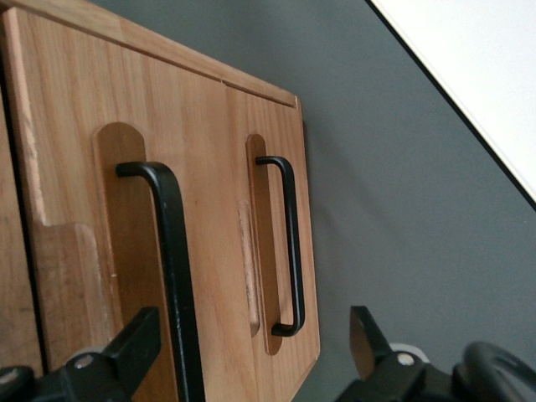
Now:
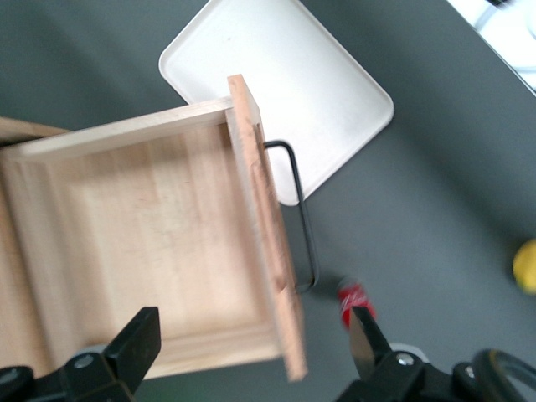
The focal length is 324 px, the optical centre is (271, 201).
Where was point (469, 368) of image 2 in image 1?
on the gripper
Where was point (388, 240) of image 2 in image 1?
out of view
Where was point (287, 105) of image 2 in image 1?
out of view
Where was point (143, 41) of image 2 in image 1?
out of view
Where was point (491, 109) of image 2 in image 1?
out of view
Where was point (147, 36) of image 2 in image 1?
out of view
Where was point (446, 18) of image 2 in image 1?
out of view
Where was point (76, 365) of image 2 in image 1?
on the gripper
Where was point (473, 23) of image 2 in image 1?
out of view
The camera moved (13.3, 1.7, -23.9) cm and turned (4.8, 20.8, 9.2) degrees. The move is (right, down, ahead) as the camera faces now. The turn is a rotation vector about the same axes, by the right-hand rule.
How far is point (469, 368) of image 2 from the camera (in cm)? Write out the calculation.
Match in image 1: it moves with the camera, so can't triangulate
Depth: about 9.0 cm
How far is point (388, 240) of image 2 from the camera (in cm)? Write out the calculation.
Match in image 1: out of view, so can't triangulate
Depth: about 60.1 cm
